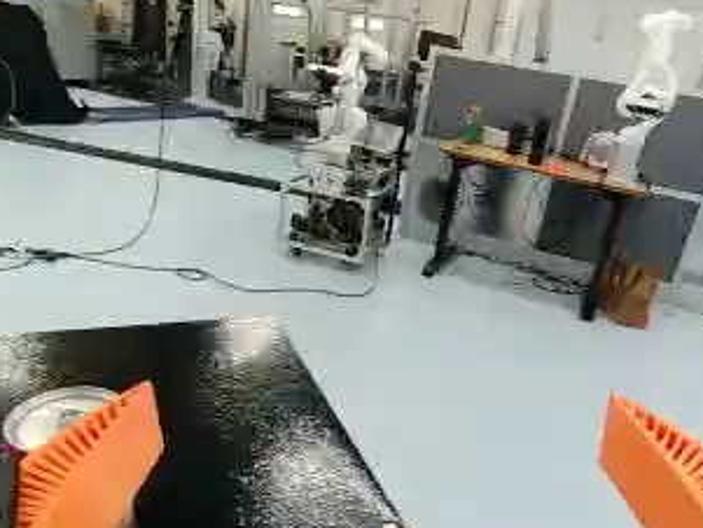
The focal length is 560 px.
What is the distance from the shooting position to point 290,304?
100.91 inches

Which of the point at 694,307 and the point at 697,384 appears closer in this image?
the point at 697,384

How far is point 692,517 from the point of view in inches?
4.86

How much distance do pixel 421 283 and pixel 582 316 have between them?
0.880 m

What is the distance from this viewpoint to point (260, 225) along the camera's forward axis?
352.9 cm

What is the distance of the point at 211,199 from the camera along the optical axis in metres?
3.869

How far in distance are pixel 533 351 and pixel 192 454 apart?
7.416 ft

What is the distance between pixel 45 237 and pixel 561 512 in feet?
8.640

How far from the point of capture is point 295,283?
110.04 inches

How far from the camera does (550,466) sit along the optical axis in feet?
5.668

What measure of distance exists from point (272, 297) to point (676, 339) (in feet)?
6.824

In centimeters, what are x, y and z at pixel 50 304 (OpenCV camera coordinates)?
(-116.8, 16.6, 224.4)

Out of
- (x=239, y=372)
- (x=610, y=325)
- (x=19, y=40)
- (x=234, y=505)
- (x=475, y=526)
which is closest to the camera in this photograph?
(x=234, y=505)

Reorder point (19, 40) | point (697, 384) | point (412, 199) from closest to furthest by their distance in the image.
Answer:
point (697, 384) < point (412, 199) < point (19, 40)

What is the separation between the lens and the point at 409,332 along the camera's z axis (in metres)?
2.470

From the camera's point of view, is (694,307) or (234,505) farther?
(694,307)

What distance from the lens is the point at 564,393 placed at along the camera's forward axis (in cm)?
216.5

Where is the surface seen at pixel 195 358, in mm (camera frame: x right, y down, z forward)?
(-149, 92, 542)

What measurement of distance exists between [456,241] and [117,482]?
11.710 ft

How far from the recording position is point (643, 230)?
318.0cm

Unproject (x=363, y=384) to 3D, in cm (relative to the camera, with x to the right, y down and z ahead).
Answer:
(4.5, 45.0, 204.7)

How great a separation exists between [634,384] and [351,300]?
1.321 m

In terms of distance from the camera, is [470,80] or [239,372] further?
[470,80]
